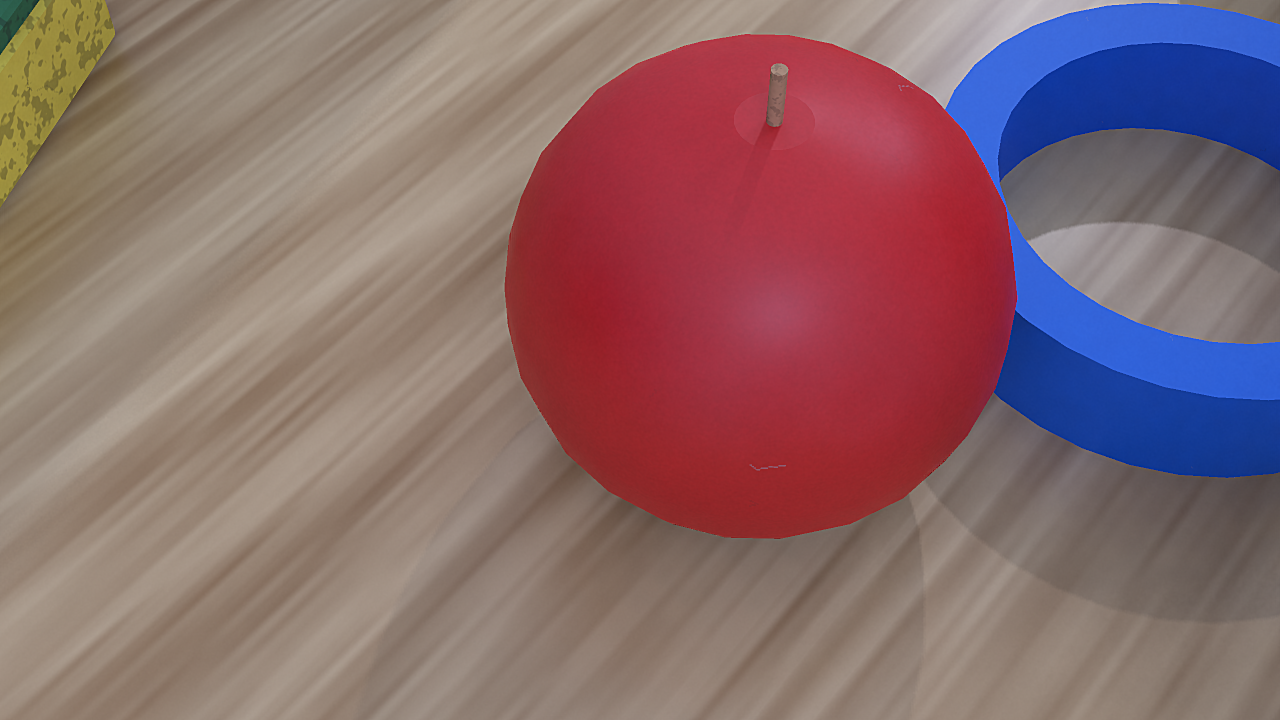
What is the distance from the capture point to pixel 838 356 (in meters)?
0.238

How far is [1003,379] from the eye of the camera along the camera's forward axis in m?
0.306

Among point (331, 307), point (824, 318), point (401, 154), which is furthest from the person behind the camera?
point (401, 154)

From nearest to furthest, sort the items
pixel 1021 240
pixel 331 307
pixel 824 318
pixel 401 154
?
pixel 824 318, pixel 1021 240, pixel 331 307, pixel 401 154

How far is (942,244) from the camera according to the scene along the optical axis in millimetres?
244

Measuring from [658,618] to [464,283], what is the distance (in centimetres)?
8.2

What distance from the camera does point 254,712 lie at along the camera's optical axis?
27.2 cm

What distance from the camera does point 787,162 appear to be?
24.1 centimetres

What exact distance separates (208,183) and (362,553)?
0.096m

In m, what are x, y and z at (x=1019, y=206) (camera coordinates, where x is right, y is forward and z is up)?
(0.077, 0.340, 0.031)

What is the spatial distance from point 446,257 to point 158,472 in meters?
0.070

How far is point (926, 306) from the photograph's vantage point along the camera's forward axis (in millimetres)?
242

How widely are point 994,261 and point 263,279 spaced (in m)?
0.147

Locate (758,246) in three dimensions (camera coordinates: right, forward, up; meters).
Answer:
(0.017, 0.237, 0.016)

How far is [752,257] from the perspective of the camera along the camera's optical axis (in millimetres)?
236

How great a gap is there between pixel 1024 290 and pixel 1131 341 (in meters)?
0.020

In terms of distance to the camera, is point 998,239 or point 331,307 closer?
point 998,239

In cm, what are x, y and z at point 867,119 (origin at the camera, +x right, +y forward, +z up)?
(3.4, 24.9, 3.6)

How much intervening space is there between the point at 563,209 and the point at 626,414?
3.2 centimetres

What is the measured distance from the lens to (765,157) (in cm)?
24.2

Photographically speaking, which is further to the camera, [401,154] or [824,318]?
[401,154]

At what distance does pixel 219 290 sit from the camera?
32.5 centimetres

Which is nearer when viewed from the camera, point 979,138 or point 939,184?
point 939,184
